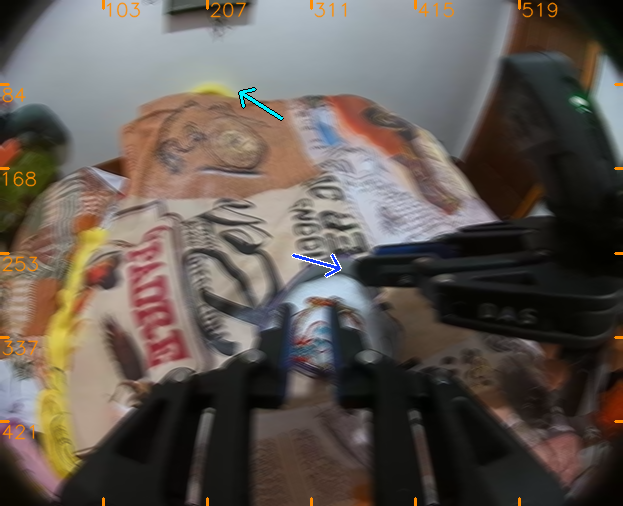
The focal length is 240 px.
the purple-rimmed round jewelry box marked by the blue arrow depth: 20 cm
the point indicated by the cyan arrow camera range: 101 cm
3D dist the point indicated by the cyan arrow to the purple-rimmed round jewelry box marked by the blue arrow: 123 cm
